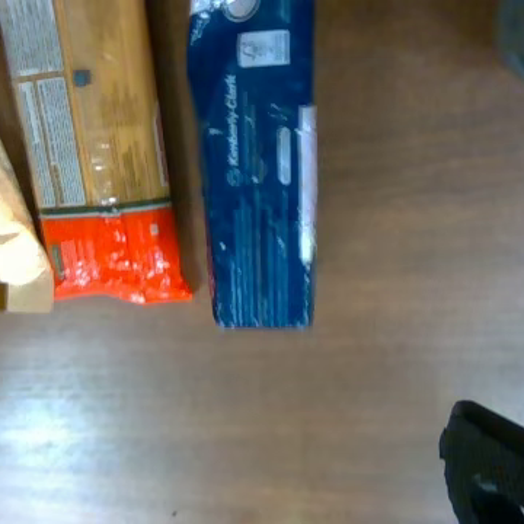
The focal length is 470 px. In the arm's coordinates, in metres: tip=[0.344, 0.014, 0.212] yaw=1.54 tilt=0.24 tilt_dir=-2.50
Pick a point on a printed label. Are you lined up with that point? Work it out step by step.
Printed label: at (262, 44)
Going straight down, the gripper lands at: (256, 253)
Gap right in the image ≈ -0.001 m
Gap up in the image ≈ 0.095 m
Image right, in the arm's axes = (cos(yaw), sin(yaw)) = (cos(1.54), sin(1.54)) = (0.031, 1.000)
Image up, in the arm's axes = (-sin(yaw), cos(yaw)) = (-1.000, 0.031)
Move = gap right · image right + gap up · image up = -0.001 · (0.031, 1.000) + 0.095 · (-1.000, 0.031) = (-0.095, 0.002) m
Goal = tip + move = (0.344, 0.014) + (-0.095, 0.002) = (0.249, 0.016) m
Distance to move = √((-0.095)² + 0.002²) = 0.095 m
Lined up (within 0.02 m)? 0.095 ≥ 0.02, so no
